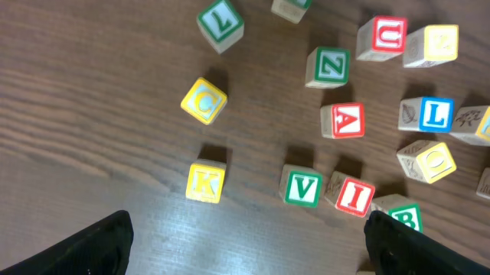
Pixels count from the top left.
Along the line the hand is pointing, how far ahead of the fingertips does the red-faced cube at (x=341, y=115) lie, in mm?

The approach depth from the fingertips to the red-faced cube at (x=341, y=115) is about 133 mm.

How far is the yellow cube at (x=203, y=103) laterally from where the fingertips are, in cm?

The lateral shift required before the jaws line up with the yellow cube at (x=203, y=103) is 3.7 cm left.

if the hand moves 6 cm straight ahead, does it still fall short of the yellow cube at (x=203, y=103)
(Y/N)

Y

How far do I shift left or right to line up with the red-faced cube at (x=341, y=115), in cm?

The side offset from the fingertips to the red-faced cube at (x=341, y=115) works out to 8.3 cm right.

